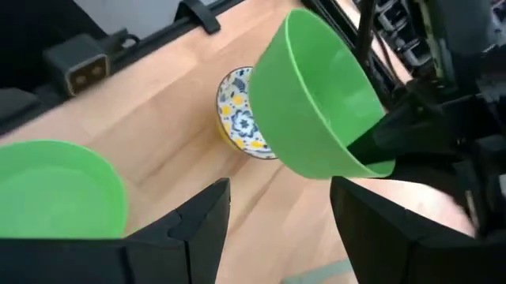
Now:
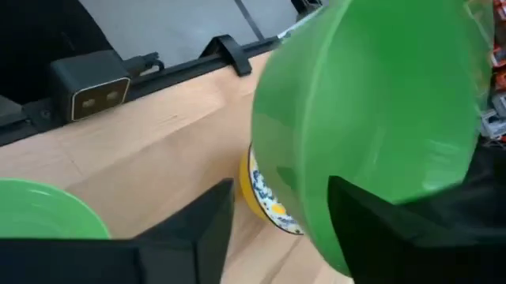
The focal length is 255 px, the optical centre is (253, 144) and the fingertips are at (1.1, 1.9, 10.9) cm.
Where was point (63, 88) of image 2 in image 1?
[57, 71]
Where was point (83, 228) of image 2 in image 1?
[98, 172]
